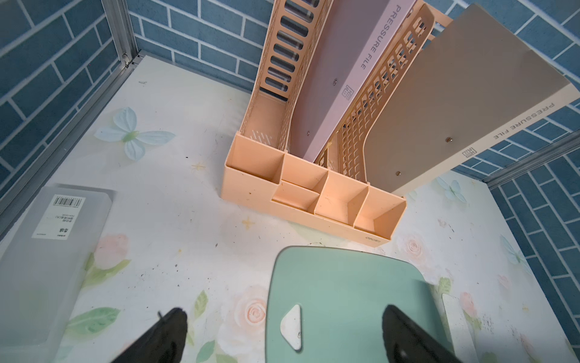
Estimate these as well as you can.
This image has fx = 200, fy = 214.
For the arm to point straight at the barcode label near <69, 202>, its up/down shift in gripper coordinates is 40 mm down.
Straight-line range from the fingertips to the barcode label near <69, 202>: 331 mm.
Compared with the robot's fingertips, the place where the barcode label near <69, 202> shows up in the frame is higher.
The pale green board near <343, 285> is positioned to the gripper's right.
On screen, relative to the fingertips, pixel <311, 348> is lower.
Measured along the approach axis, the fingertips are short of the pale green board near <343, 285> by 191 mm.
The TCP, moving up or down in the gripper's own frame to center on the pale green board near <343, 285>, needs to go 209 mm down.
